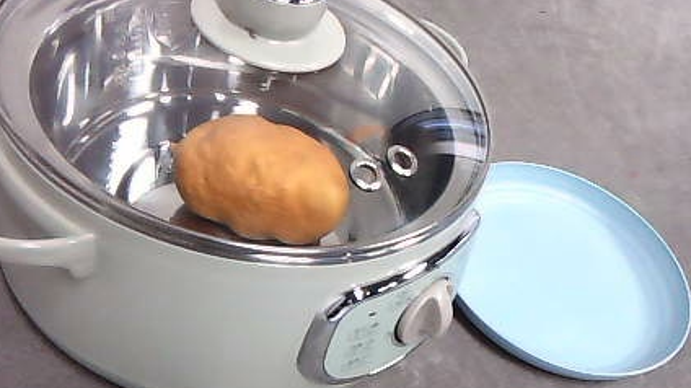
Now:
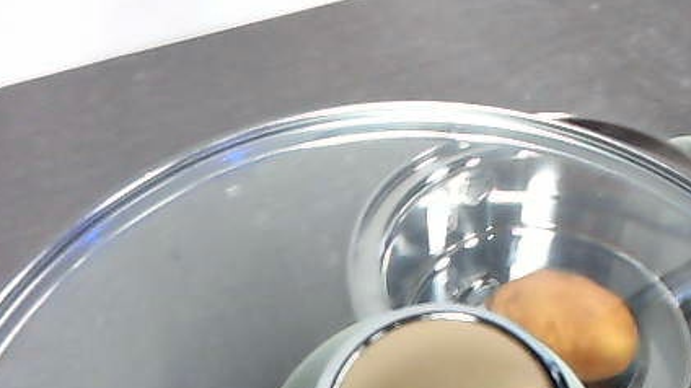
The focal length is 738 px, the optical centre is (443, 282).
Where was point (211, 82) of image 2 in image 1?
out of view
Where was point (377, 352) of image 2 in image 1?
moved
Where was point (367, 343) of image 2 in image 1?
moved
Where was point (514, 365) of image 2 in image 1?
moved
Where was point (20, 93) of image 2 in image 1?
out of view
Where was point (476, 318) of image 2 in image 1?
moved
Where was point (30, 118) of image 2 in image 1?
out of view
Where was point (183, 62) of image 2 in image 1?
out of view
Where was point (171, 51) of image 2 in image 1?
out of view
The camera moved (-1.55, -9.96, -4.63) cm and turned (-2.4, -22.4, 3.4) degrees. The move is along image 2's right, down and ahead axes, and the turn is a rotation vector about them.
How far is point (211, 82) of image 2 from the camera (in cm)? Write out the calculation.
Same point in image 1: out of view, so can't triangulate
Depth ≈ 75.2 cm
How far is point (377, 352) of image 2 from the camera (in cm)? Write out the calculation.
Same point in image 1: it moved, so can't triangulate
Depth ≈ 11.7 cm
